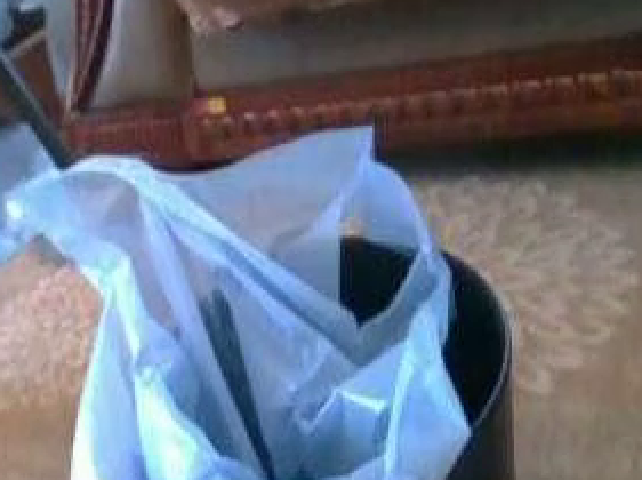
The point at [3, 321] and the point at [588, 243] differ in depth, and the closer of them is the point at [588, 243].
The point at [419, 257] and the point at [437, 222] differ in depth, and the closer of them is the point at [419, 257].
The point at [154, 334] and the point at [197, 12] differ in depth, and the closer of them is the point at [154, 334].
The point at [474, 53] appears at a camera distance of 106.5 centimeters.
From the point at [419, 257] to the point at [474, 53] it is 64.0 centimeters.
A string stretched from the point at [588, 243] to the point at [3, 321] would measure 86.5 centimeters.
